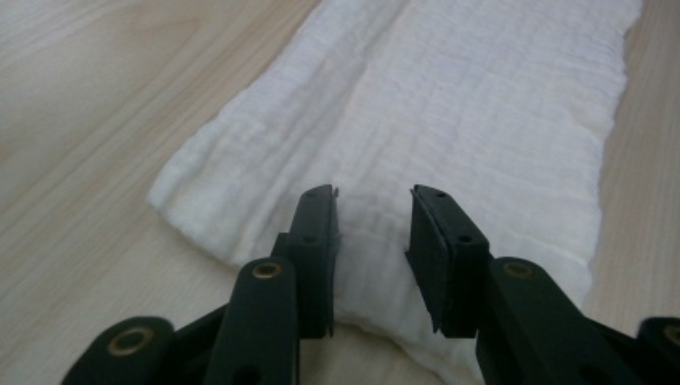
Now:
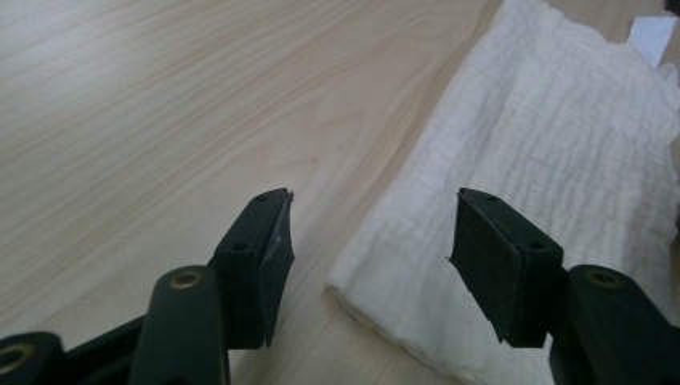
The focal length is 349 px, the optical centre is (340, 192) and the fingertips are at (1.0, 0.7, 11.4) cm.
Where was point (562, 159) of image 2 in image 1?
[481, 52]
